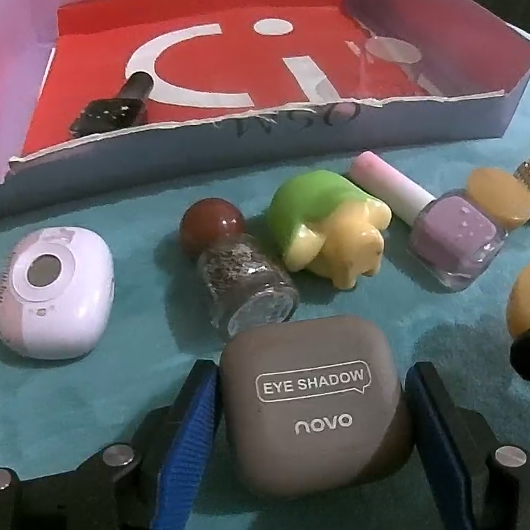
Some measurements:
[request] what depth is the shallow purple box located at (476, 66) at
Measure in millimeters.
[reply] Roughly 264 millimeters.
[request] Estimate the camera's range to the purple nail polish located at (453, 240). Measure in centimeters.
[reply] About 16.9 centimeters from the camera.
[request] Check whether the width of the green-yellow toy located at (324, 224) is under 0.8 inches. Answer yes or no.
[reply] No.
